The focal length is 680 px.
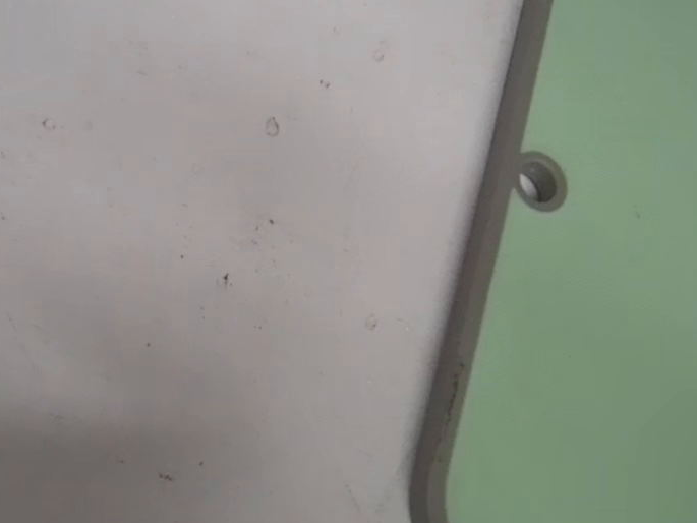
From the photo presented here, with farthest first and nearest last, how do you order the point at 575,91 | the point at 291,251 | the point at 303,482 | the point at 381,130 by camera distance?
the point at 575,91, the point at 381,130, the point at 291,251, the point at 303,482

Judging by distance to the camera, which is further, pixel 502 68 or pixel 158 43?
pixel 502 68

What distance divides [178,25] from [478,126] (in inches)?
3.79

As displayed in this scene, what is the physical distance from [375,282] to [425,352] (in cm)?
2.3

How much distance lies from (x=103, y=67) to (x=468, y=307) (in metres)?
0.119

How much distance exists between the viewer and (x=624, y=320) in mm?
221

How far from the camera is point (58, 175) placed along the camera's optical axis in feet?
0.569

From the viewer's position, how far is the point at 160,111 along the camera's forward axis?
0.192 meters

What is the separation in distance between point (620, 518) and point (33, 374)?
0.160 meters

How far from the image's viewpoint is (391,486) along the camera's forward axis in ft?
0.591

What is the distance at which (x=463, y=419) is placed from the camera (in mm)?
188

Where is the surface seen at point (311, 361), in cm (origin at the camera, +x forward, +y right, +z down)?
(18.4, -1.1, 2.6)

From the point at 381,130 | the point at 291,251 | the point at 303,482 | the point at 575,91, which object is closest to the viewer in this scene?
the point at 303,482

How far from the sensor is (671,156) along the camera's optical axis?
252 mm

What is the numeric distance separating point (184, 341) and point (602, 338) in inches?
4.77

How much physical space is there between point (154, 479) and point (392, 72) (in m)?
0.138

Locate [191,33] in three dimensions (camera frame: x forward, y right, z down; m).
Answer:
(0.205, -0.047, -0.061)

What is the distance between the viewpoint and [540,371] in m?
0.203

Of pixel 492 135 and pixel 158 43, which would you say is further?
pixel 492 135

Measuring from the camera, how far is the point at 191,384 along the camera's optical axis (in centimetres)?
16.8

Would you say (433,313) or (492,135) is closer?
(433,313)

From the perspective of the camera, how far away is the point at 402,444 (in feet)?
0.610

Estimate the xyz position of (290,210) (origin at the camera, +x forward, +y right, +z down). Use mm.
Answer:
(197, -18, -13)
